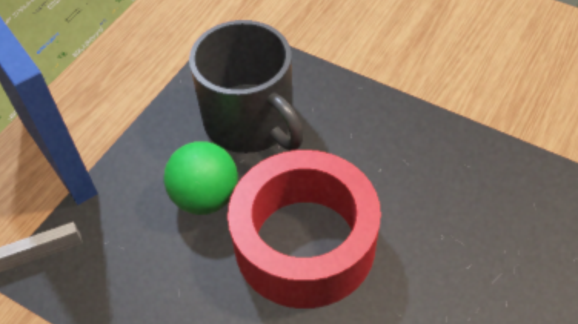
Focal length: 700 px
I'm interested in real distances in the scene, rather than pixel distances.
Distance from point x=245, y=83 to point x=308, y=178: 5.5 inches
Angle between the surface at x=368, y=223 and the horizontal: 0 degrees
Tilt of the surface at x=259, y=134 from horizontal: 89 degrees
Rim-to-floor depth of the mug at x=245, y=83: 2.9 inches
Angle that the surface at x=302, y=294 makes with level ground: 90 degrees
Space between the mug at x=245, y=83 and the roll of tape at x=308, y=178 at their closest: 0.5 inches
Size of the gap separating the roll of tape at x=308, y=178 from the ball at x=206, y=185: 0.3 inches
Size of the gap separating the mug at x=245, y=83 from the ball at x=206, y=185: 0.9 inches
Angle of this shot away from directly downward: 36 degrees
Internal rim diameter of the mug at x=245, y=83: 2.8 inches
